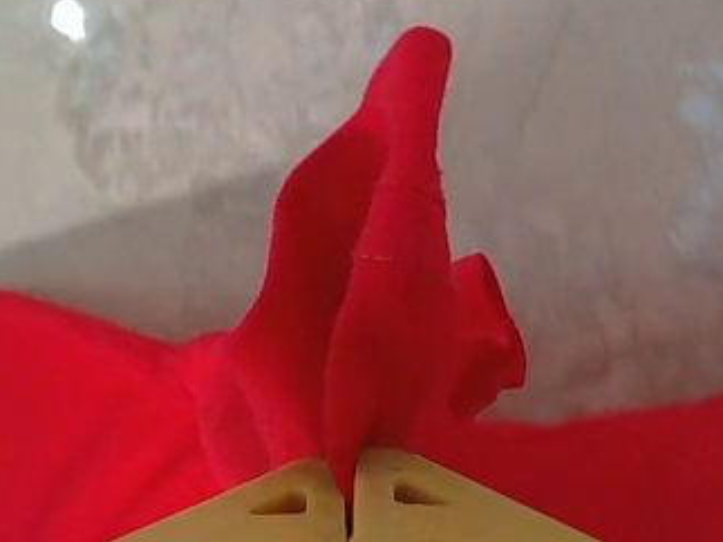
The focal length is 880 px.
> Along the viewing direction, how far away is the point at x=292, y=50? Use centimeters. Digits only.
30.8
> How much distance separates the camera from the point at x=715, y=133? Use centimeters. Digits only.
22.7
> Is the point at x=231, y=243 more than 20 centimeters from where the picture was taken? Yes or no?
yes
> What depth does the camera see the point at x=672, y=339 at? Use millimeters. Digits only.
236
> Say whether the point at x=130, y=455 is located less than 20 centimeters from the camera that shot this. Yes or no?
no
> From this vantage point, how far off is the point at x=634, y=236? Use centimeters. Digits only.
24.0
